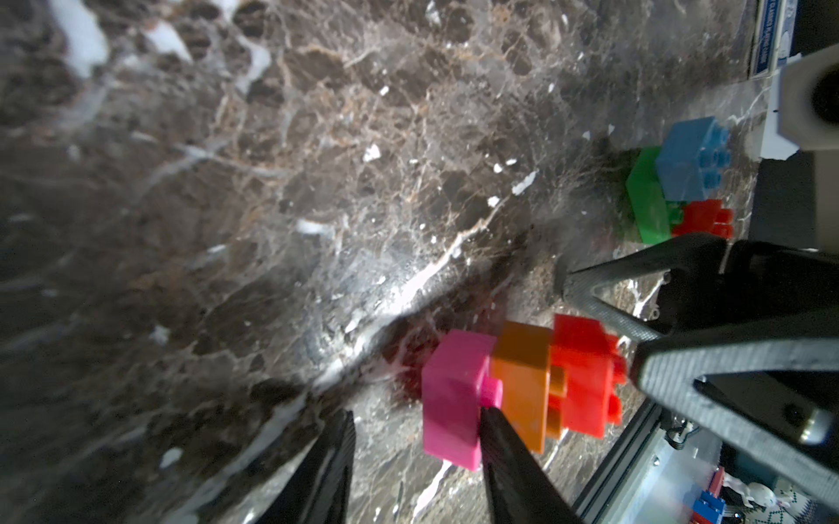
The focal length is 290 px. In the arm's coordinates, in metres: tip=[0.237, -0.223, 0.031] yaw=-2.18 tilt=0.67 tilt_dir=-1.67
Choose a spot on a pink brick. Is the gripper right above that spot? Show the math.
Pink brick: pixel (448, 398)
Where the gripper would land: (384, 391)
Offset right in the picture ≈ 0.010 m
Offset up in the picture ≈ 0.007 m (measured in the arm's xy plane; from this camera angle, the point appears below the landing spot)
Picture right, in the arm's axes = (cos(yaw), sin(yaw)) = (cos(-2.18), sin(-2.18)) = (-0.572, -0.820)
Picture up, in the arm's axes = (-sin(yaw), cos(yaw)) = (0.820, -0.572)
Move = offset right × picture right + offset up × picture up = 0.010 × (-0.572, -0.820) + 0.007 × (0.820, -0.572) = (0.000, -0.012) m
Goal = tip + move = (0.237, -0.223) + (0.000, -0.012) = (0.237, -0.235) m
Length of the move = √(0.000² + (-0.012)²) = 0.012 m
Lined up (within 0.02 m)? 0.012 < 0.02, so yes
